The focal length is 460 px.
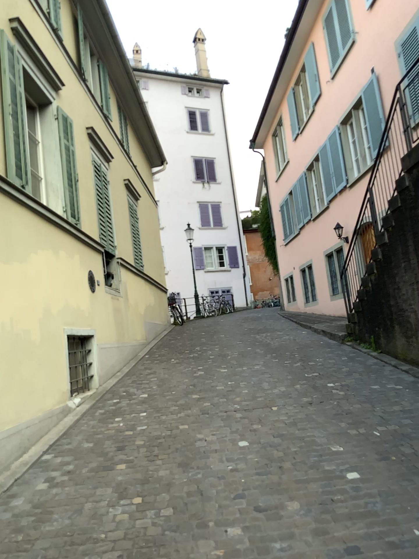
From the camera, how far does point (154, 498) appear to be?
3.13m

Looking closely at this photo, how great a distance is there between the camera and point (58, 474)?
3643 millimetres

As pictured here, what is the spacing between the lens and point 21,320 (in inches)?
176

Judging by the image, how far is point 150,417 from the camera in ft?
16.2

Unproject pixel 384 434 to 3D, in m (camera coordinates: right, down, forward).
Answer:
(1.49, 1.35, 3.96)

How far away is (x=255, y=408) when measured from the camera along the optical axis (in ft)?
16.2

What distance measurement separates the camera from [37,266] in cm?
498

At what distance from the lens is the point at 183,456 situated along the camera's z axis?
3814mm

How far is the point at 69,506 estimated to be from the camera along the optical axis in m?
3.10

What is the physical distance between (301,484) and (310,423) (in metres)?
1.22

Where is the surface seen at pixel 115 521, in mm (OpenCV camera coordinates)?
(-588, 1515, 2861)

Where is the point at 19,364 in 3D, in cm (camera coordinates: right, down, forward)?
(-179, 81, 432)

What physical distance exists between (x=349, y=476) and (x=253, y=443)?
3.15 ft

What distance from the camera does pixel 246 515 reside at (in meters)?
2.83
